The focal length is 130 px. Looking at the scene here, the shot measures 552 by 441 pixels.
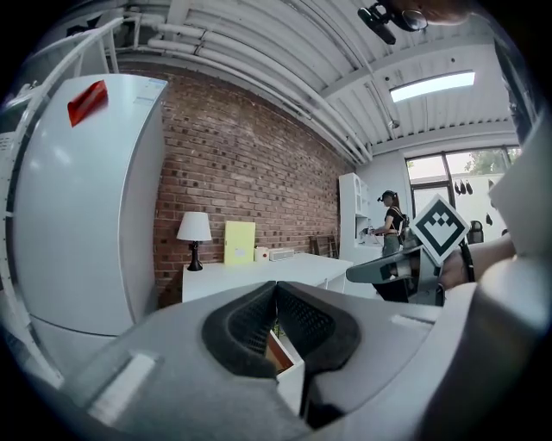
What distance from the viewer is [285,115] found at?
4.616ft

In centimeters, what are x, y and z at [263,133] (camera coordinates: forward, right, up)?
(119.8, -12.4, 89.8)

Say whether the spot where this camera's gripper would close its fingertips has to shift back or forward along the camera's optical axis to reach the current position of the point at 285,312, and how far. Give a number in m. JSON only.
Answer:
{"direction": "back", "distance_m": 0.018}

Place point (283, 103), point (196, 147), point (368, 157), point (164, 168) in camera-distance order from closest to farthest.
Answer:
point (164, 168), point (196, 147), point (283, 103), point (368, 157)

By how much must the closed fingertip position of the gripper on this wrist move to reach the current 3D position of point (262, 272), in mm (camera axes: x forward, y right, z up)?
(682, -90, -285)

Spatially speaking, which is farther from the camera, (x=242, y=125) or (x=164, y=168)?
(x=242, y=125)

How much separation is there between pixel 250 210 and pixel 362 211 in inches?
77.60

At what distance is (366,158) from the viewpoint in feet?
7.58

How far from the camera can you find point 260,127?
1176 millimetres

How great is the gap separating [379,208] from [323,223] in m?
1.65

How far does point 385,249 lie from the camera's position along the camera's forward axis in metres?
1.57

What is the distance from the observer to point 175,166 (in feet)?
2.44

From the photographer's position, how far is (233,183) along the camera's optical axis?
1009 mm

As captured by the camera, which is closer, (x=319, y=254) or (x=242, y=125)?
(x=242, y=125)

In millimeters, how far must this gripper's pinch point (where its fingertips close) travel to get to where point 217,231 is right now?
929

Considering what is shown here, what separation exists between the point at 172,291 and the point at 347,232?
217.2cm

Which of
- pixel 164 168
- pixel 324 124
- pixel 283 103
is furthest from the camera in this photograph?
pixel 324 124

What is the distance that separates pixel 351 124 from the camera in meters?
1.89

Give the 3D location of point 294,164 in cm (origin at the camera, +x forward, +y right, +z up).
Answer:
(145.4, 22.4, 65.6)

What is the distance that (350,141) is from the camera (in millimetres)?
1931

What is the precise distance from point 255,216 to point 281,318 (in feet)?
3.45

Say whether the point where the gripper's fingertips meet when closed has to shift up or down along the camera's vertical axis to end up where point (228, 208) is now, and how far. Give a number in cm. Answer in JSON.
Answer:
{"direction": "up", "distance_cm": 13.8}

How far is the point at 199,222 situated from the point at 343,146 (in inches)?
101.16

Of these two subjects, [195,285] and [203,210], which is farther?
[203,210]

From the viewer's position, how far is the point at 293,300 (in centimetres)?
8.4

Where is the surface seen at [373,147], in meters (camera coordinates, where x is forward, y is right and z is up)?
(2.345, 2.230, 1.653)

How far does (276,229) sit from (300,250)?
16.89 inches
